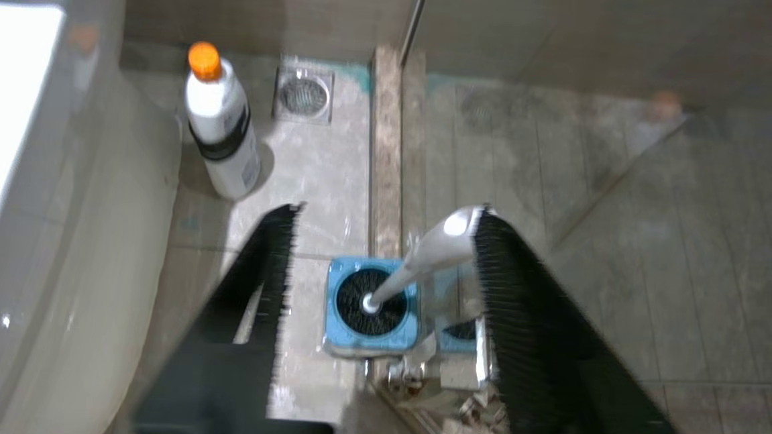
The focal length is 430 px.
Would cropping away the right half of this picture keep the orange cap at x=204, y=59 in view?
Yes.
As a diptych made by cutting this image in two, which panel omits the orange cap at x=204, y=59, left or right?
Right.
